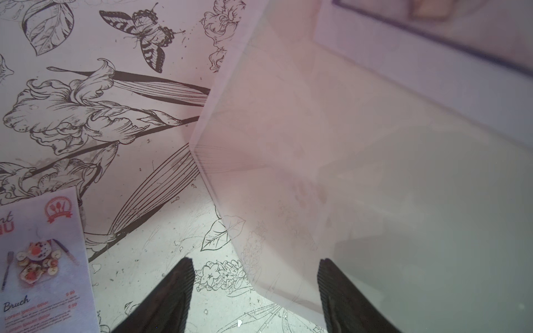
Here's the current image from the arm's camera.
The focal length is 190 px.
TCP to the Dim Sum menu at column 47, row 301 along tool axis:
1.2 inches
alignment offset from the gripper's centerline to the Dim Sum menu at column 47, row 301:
7.2 inches to the left, then 3.4 inches down
